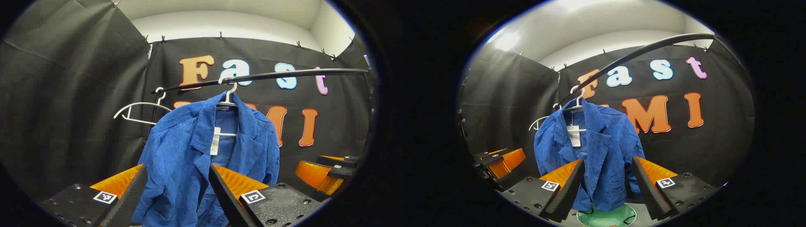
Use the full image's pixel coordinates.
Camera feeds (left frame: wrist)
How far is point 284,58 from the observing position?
2.637 ft

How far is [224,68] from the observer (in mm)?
886

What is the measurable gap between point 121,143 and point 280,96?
1095 mm

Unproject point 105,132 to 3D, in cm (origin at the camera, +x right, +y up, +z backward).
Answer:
(-53.5, -13.3, -58.4)

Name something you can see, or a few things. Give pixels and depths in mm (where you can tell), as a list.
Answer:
- black rail (266, 76): 305 mm
- white plastic hanger (228, 94)

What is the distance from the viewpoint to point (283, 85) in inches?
29.40

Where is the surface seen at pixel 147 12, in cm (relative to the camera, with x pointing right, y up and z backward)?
(-82.8, 193.1, -143.6)

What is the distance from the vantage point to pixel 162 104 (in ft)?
2.92

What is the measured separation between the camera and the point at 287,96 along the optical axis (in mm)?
727

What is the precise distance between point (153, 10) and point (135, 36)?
1362 mm

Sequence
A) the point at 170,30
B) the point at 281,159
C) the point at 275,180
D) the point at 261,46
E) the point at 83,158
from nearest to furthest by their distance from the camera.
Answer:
1. the point at 275,180
2. the point at 83,158
3. the point at 281,159
4. the point at 261,46
5. the point at 170,30

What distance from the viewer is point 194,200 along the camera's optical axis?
0.985 feet

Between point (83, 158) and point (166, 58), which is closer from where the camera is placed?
point (83, 158)

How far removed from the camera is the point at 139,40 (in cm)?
87.0

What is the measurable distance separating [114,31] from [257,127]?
98.1cm

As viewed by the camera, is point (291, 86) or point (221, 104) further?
point (291, 86)

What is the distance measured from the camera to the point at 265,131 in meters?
0.36

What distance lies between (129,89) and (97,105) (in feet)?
1.06
